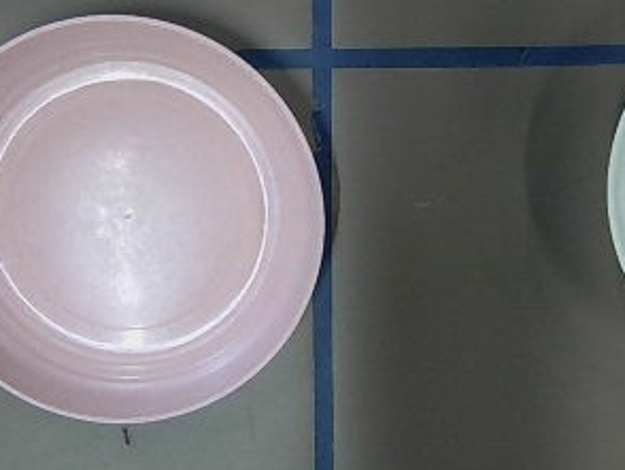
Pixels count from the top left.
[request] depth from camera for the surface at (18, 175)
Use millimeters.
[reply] 502 mm.
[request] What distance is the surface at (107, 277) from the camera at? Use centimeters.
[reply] 51.3 cm.
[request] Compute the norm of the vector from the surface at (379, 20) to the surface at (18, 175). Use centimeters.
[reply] 19.9 cm.
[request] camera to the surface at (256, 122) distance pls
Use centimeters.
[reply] 49.0 cm.
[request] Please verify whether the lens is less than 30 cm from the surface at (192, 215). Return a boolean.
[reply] False
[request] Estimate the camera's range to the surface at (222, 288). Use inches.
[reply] 20.2 in.
